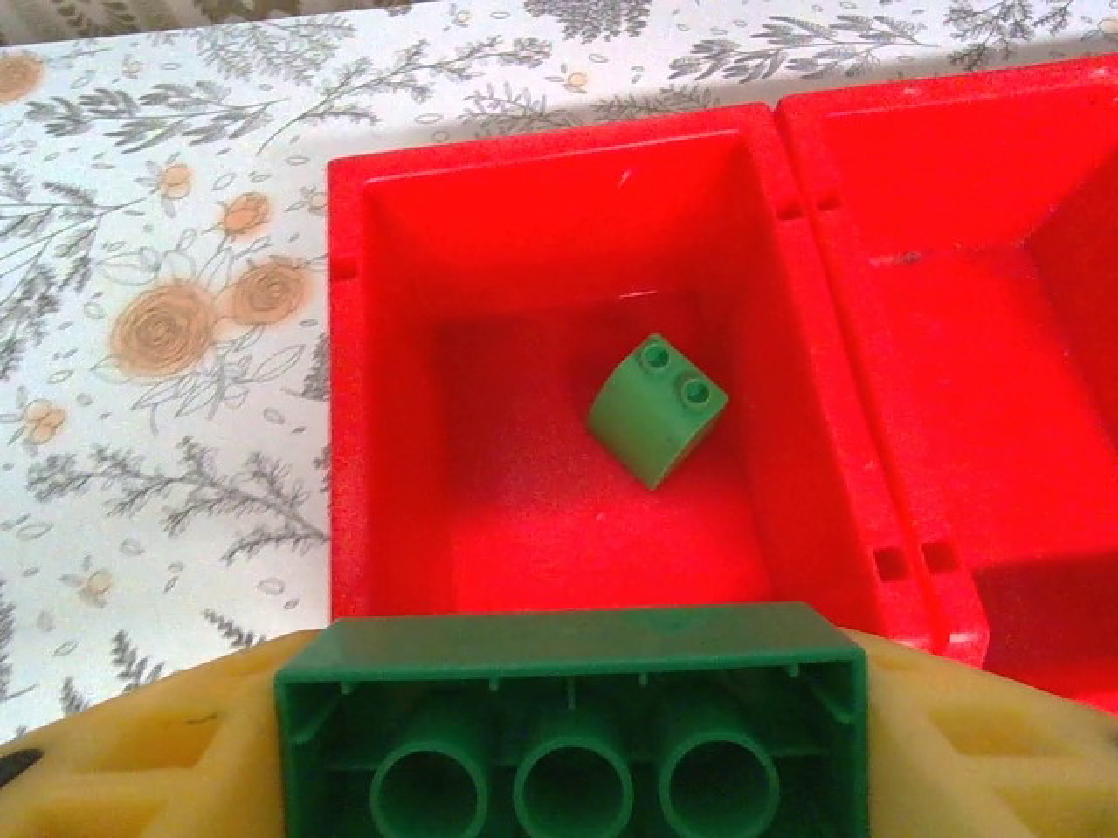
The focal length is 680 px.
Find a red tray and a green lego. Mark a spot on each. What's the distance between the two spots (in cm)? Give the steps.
Red tray: pixel (622, 240), depth: about 20.9 cm
Green lego: pixel (657, 405), depth: about 20.5 cm
Difference across the image: about 5.2 cm
Depth difference = 20.9 - 20.5 = 0.4 cm
Total distance = sqrt(difference across the image^2 + depth difference^2) = sqrt(5.2^2 + 0.4^2) = 5.2 cm
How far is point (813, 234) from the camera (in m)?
0.167
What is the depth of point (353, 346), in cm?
16.1
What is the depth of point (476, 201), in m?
0.186
